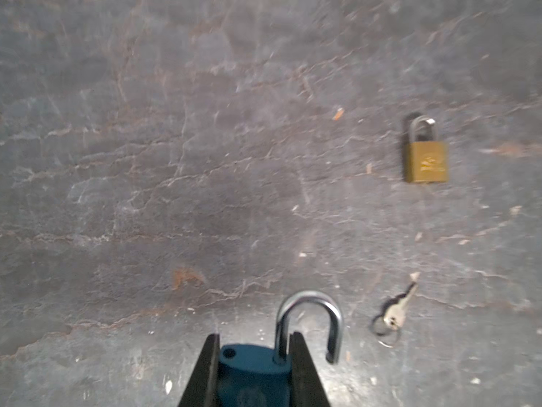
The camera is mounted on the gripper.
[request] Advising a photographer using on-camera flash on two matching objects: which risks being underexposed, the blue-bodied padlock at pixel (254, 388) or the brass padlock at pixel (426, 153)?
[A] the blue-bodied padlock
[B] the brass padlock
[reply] B
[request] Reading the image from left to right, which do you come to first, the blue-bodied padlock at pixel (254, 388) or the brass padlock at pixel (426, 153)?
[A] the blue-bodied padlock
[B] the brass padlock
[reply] A
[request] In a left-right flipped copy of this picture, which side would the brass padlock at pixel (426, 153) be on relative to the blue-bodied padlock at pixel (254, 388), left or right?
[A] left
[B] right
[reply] A
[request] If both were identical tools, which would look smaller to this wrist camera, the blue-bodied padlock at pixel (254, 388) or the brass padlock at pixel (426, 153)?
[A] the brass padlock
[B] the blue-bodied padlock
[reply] A
